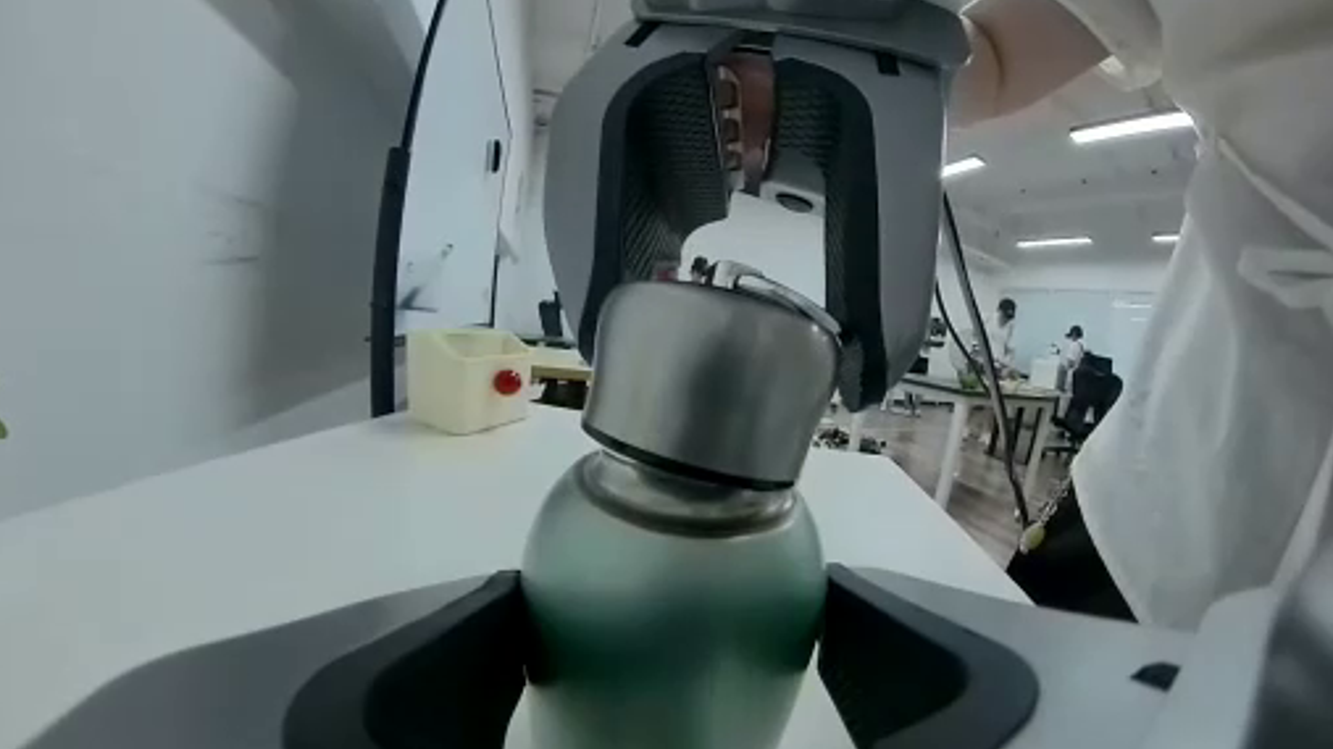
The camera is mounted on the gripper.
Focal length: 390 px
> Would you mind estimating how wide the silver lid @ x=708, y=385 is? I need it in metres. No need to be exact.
0.05
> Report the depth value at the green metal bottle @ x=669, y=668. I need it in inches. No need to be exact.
3
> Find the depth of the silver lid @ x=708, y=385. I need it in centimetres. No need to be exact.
7
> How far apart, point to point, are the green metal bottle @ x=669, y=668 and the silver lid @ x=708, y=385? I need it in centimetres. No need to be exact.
6
